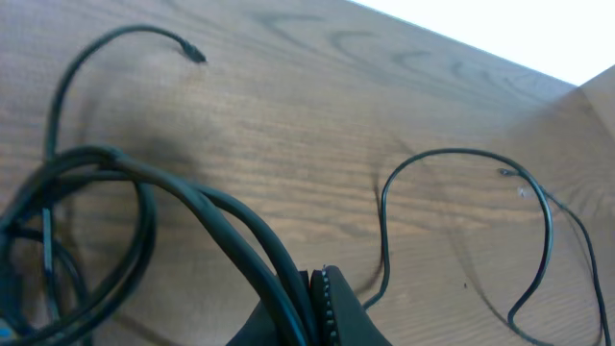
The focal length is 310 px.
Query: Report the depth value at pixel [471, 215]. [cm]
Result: From the viewpoint of this photo, pixel [471, 215] is 35.6 centimetres away.
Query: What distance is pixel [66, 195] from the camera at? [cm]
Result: Pixel [66, 195] has a depth from the camera of 18.4 centimetres.
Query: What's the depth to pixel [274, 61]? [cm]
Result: Relative to the camera, pixel [274, 61] sits at a depth of 32.0 centimetres.
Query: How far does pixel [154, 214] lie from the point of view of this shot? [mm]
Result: The distance from the camera to pixel [154, 214] is 202 millimetres.
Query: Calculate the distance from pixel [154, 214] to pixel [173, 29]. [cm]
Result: The real-world distance between pixel [154, 214] and pixel [173, 29] is approximately 17.5 centimetres.
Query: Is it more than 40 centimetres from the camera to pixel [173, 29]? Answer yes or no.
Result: no
